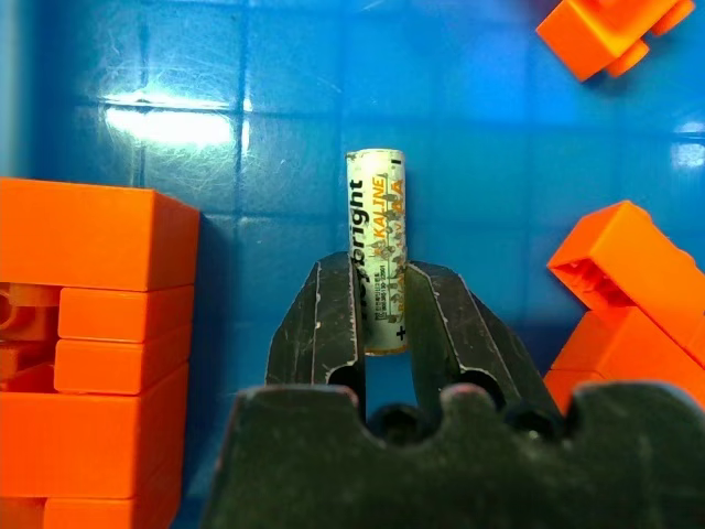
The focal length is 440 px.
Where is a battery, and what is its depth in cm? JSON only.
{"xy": [376, 170], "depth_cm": 10.5}
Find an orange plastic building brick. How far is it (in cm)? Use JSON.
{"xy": [82, 236], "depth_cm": 8.4}
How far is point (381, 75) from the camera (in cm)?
12.2
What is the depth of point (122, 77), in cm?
11.6
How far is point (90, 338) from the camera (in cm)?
8.4
